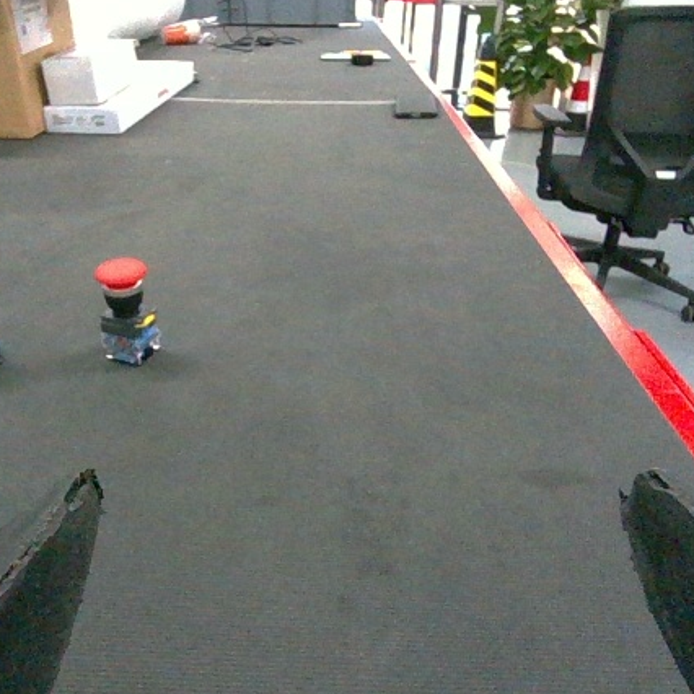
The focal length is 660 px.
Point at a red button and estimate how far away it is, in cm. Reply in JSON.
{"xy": [119, 272], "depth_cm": 48.8}
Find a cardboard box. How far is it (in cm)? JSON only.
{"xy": [160, 77], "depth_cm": 141.4}
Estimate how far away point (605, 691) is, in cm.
29.9
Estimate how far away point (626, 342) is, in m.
0.572
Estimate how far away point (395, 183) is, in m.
0.945
